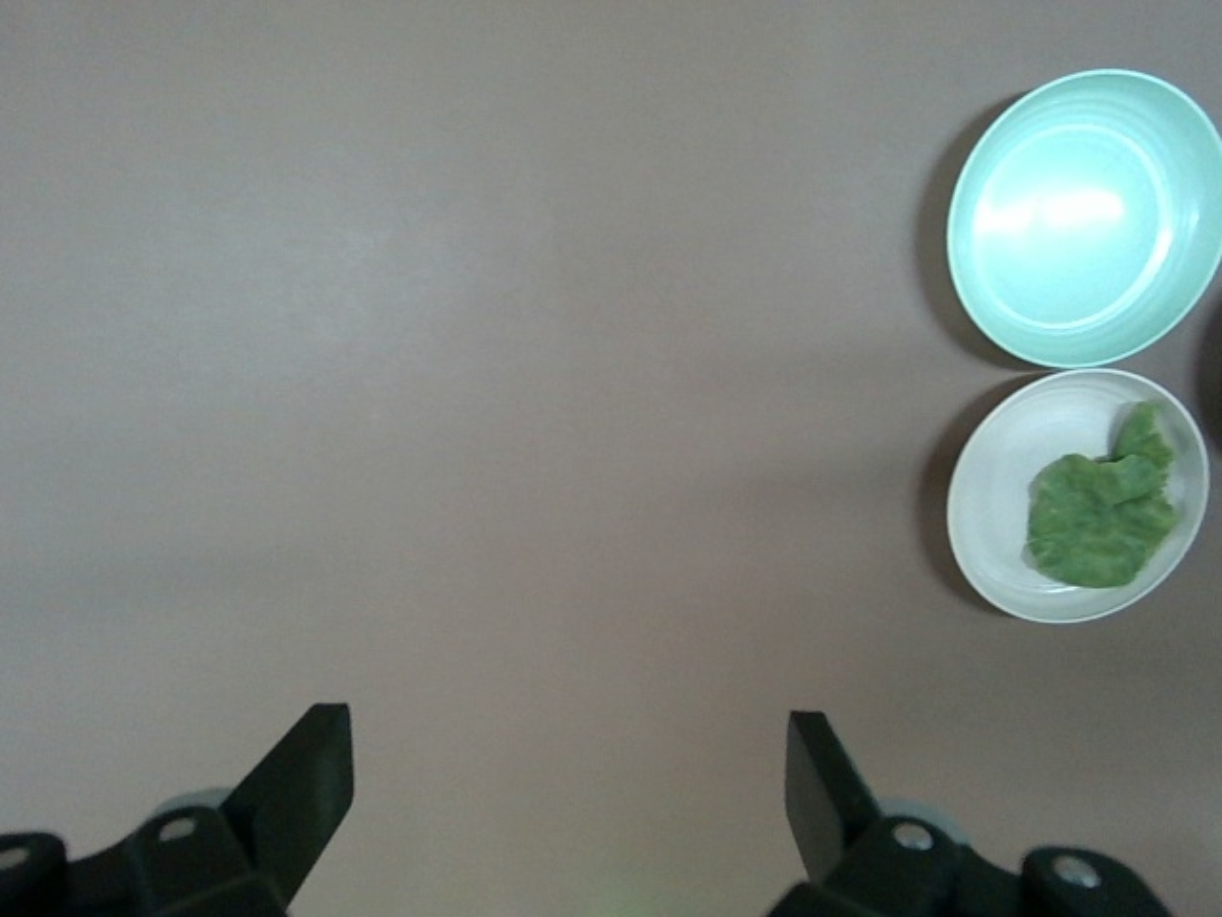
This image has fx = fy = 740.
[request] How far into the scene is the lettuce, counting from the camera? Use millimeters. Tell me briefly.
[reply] Depth: 567 millimeters.
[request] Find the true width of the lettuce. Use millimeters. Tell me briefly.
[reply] About 121 millimeters.
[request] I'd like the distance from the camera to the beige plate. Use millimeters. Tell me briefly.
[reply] It's 577 millimeters away.
